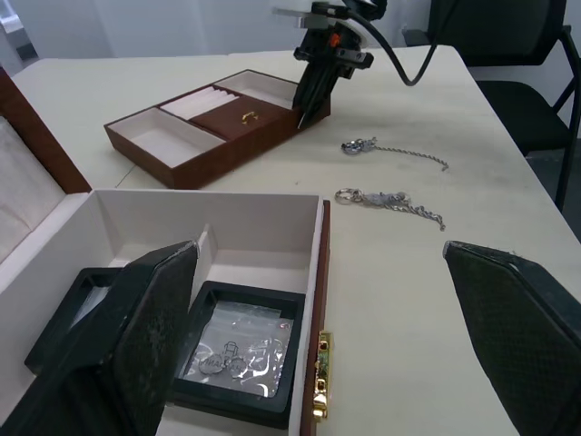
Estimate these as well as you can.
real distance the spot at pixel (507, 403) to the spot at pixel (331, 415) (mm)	126
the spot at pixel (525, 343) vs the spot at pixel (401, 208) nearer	spot at pixel (525, 343)
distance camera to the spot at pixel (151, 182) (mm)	360
